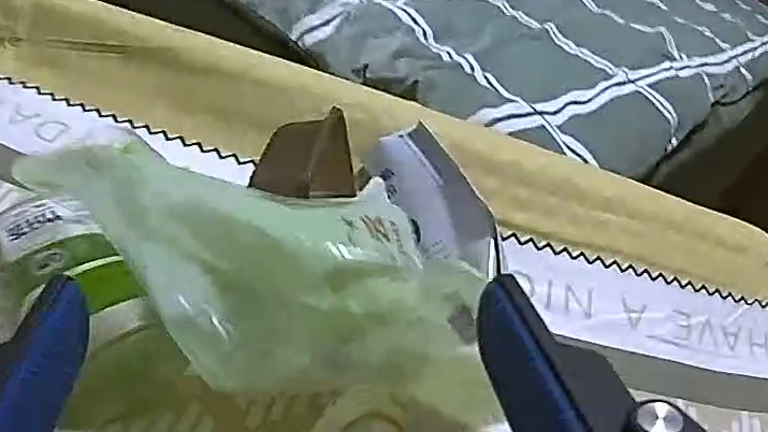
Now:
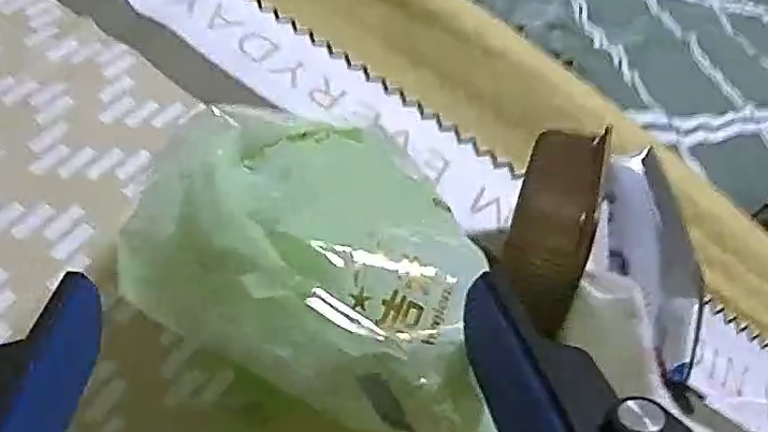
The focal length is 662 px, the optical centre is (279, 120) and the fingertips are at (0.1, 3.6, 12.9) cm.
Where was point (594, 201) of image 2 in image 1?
[355, 177]
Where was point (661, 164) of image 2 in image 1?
[434, 133]
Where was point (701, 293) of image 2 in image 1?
[500, 231]
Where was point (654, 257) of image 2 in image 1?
[443, 213]
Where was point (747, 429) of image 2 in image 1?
[607, 345]
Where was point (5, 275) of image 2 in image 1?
out of view
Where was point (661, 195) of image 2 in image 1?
[434, 156]
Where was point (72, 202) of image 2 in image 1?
out of view
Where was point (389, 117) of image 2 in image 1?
[173, 159]
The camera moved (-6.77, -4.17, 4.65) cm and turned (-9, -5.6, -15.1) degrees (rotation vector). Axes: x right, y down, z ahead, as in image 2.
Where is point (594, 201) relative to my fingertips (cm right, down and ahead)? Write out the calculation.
Same point in image 1: (355, 177)
Lens distortion: too large to triangulate
Depth by eye ≈ 20.4 cm
Right of the camera ≈ 10.6 cm
Down from the camera ≈ 2.7 cm
Offset = (right, down, depth) − fingertips = (10.6, 2.7, 20.4) − (0.1, 3.6, 12.9) = (10.5, -0.9, 7.5) cm
Between the fingers? no
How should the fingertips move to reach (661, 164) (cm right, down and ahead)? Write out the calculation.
Same point in image 1: (434, 133)
Lens distortion: too large to triangulate
Depth by eye ≈ 30.2 cm
Right of the camera ≈ 19.8 cm
Down from the camera ≈ 2.3 cm
Offset = (right, down, depth) − fingertips = (19.8, 2.3, 30.2) − (0.1, 3.6, 12.9) = (19.7, -1.3, 17.3) cm
Between the fingers? no
